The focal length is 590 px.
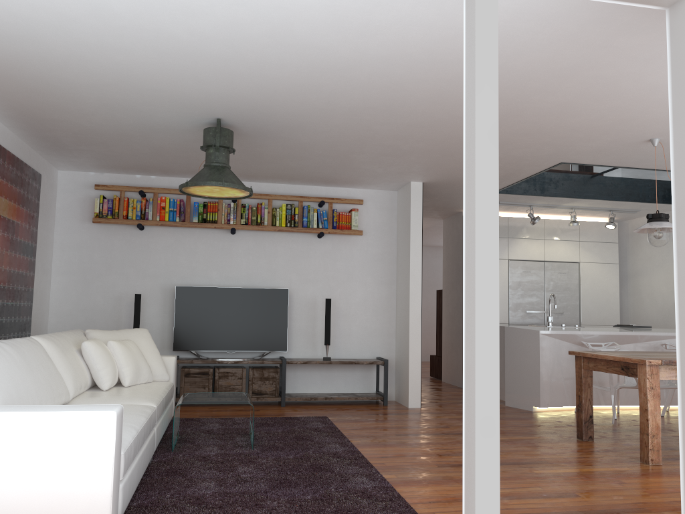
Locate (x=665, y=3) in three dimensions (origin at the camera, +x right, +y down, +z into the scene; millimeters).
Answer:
(1264, -994, 2324)

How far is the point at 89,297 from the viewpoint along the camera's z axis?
6449 millimetres

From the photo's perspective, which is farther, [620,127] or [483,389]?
[620,127]

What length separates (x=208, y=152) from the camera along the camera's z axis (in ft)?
15.2

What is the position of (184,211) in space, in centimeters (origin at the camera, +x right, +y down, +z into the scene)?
(-176, -51, 659)

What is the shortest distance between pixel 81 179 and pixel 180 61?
3.54 meters

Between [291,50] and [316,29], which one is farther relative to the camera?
[291,50]

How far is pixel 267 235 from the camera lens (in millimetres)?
6874

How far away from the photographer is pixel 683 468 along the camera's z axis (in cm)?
219

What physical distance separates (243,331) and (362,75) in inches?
143

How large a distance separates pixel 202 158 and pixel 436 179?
2.52 meters

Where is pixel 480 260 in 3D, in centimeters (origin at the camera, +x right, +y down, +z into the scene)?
(47, 1, 202)

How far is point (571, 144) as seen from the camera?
201 inches

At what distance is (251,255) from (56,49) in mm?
3639

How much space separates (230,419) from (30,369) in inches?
97.1

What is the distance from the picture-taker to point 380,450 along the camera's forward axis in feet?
14.5

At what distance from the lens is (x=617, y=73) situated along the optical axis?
3609mm

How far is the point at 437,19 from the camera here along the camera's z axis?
9.82ft

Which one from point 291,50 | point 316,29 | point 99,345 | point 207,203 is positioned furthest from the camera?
point 207,203

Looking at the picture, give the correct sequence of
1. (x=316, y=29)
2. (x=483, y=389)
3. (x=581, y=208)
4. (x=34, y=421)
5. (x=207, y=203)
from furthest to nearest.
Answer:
(x=581, y=208)
(x=207, y=203)
(x=316, y=29)
(x=34, y=421)
(x=483, y=389)

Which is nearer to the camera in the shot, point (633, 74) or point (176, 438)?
point (633, 74)

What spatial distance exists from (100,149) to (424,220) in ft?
17.3

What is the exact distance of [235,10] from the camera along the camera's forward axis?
2949 millimetres
